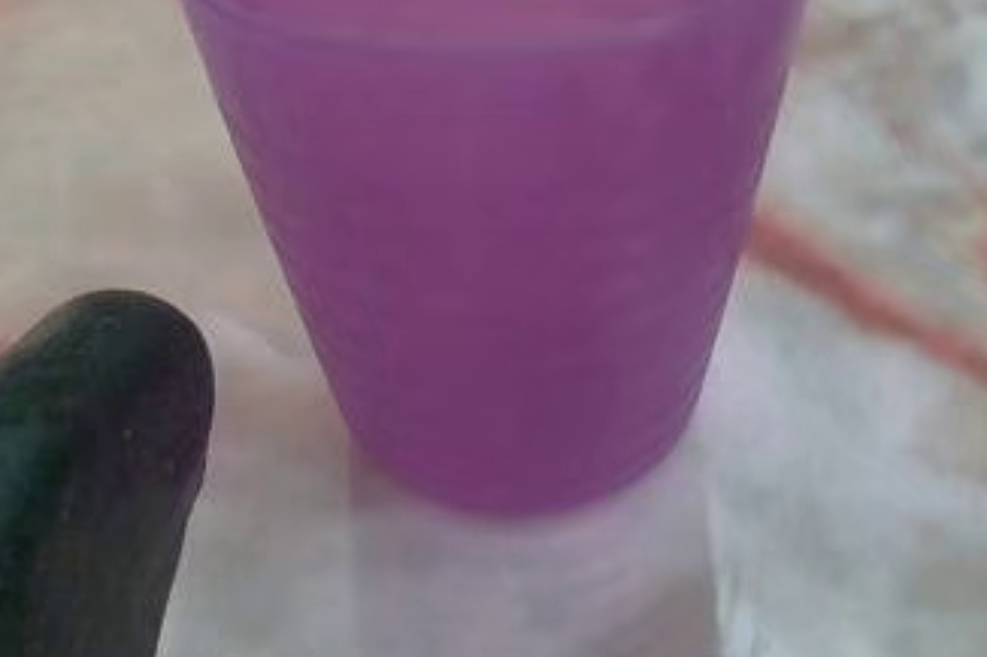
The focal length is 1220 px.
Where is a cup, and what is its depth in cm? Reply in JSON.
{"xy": [546, 280], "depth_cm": 13.2}
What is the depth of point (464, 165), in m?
0.12
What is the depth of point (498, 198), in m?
0.12
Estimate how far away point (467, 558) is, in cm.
16.4
